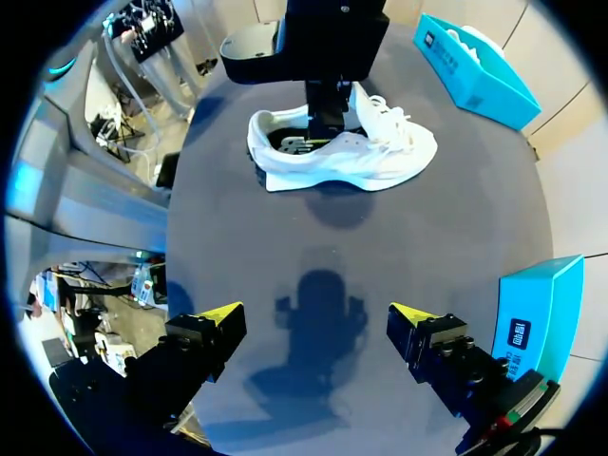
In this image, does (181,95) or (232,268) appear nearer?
(232,268)

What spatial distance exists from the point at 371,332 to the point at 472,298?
0.651 feet

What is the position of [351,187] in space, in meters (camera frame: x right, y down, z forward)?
(0.054, -0.072, 0.304)

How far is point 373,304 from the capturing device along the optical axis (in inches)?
10.83

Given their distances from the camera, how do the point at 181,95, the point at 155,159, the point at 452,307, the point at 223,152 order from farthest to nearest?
the point at 155,159 → the point at 181,95 → the point at 223,152 → the point at 452,307

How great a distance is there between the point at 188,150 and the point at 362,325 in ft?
1.53

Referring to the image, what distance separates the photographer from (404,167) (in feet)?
0.84

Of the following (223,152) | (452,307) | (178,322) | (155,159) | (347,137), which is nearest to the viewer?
(178,322)

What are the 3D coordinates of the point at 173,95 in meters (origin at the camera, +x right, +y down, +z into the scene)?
(-1.113, -1.071, 0.960)

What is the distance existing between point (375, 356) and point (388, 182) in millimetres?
272

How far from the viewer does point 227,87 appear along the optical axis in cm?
36.0

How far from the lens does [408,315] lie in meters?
0.10

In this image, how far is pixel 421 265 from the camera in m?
0.28

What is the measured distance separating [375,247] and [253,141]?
0.23m

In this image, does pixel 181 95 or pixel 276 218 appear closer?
pixel 276 218

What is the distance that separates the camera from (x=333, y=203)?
0.988ft

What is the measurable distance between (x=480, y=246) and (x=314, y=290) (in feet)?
1.01

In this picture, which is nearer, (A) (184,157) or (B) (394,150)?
(B) (394,150)

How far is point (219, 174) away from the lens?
0.32 m

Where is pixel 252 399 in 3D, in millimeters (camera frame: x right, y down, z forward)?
(-117, 299, 254)

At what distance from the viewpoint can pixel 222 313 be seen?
0.293 feet

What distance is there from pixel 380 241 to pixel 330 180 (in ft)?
0.40

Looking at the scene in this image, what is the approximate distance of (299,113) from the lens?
0.25 meters
